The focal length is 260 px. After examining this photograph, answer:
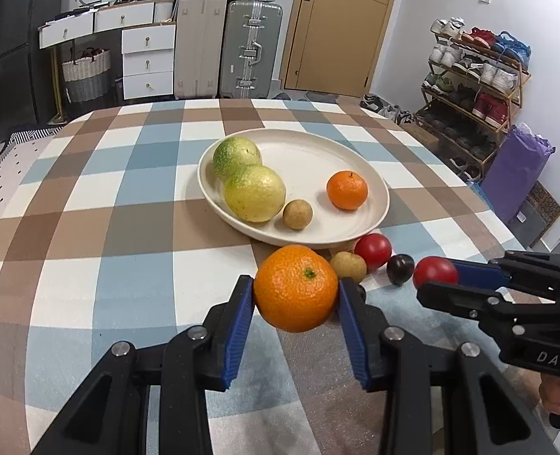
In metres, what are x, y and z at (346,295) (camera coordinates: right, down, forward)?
(0.026, 0.028, 0.101)

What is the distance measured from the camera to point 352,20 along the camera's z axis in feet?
6.242

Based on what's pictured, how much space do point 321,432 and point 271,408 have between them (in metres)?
0.040

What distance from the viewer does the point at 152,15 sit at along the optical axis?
116.6 cm

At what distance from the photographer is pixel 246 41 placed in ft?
4.928

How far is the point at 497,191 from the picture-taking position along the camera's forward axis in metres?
1.244

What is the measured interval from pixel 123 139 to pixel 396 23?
291.8 cm

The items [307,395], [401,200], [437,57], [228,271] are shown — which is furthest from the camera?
[437,57]

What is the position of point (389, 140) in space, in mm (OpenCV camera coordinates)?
(241, -192, 521)

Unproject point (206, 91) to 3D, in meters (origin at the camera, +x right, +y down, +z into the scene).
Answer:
(-0.568, -1.020, 1.741)

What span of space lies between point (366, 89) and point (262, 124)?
2681 mm

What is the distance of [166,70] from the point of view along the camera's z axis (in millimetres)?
1540

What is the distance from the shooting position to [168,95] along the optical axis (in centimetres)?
171.1

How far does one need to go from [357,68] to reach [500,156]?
181.5 cm

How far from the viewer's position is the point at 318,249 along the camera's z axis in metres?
0.240

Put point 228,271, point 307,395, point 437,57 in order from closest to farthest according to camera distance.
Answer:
1. point 307,395
2. point 228,271
3. point 437,57

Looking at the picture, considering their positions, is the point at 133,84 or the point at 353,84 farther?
the point at 353,84

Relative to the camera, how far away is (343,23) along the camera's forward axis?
1929 millimetres

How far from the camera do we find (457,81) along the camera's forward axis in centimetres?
144.5

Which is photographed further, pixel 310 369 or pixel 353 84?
pixel 353 84

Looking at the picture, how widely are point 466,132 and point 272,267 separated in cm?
205.4

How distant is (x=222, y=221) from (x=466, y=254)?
1.046 feet
